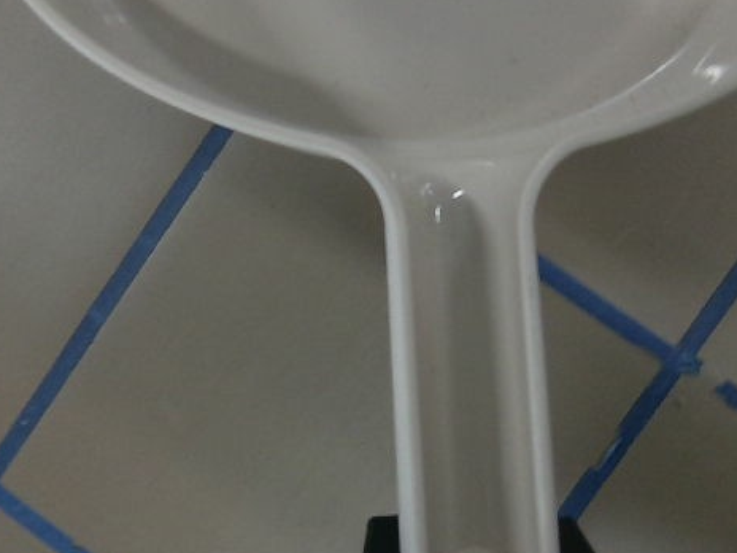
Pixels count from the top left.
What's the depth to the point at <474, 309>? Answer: 14.9 cm
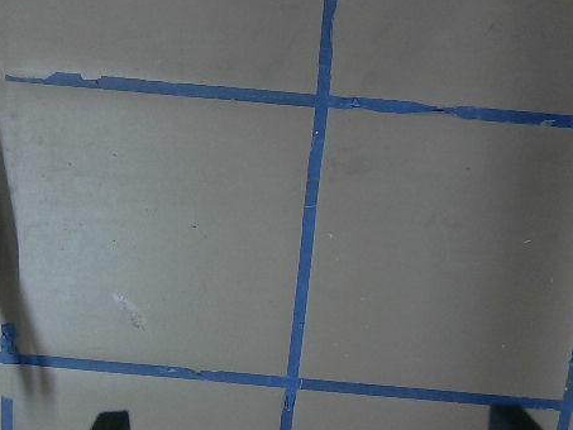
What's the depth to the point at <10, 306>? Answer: 49.0 cm
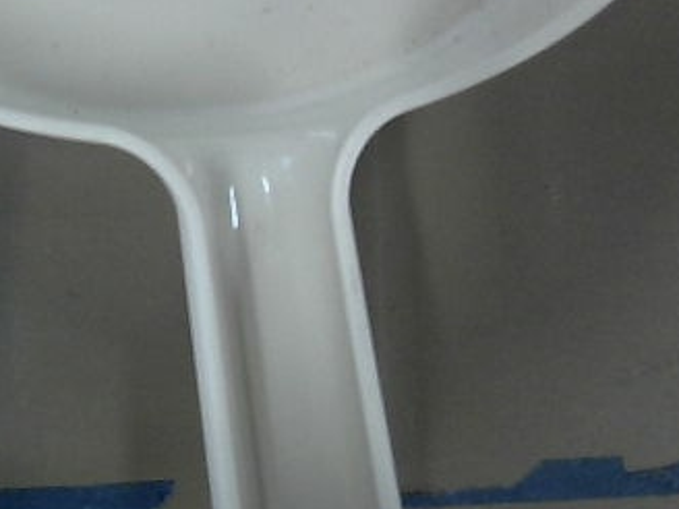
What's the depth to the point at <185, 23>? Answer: 22.7 cm
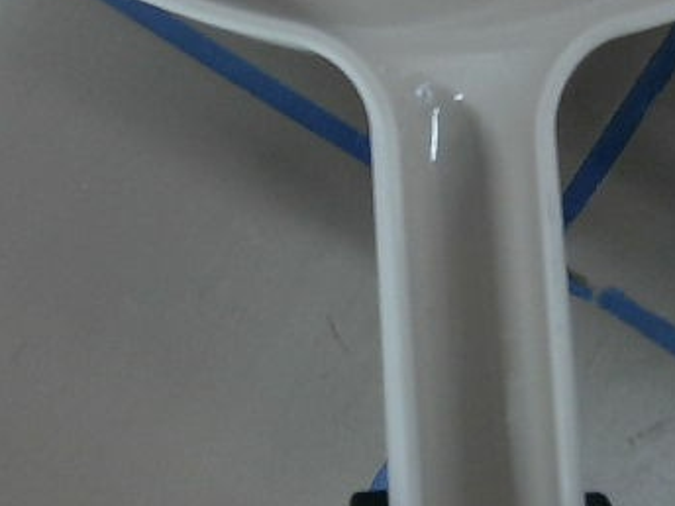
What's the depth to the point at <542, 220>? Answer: 13.9 cm
